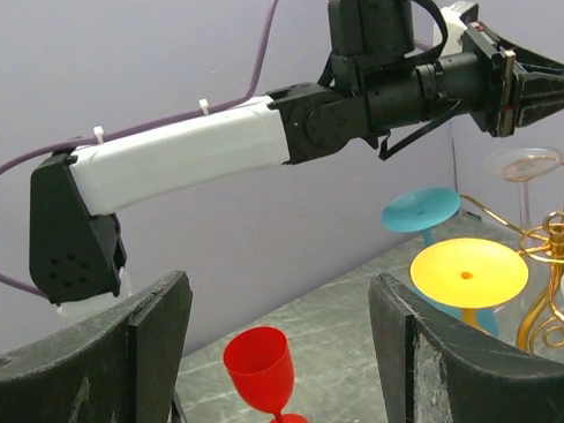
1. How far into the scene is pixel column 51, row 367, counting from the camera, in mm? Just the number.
73
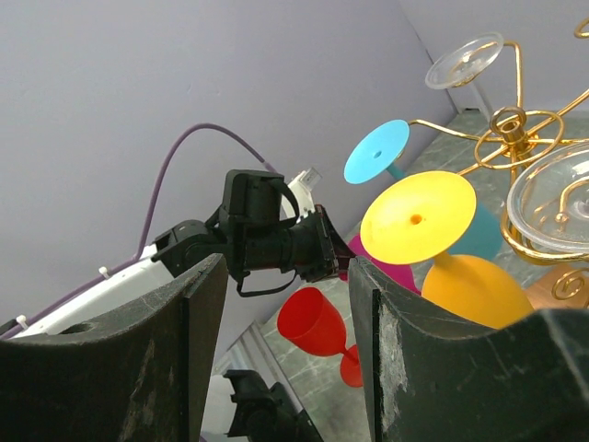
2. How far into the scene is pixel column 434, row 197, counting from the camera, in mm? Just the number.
229
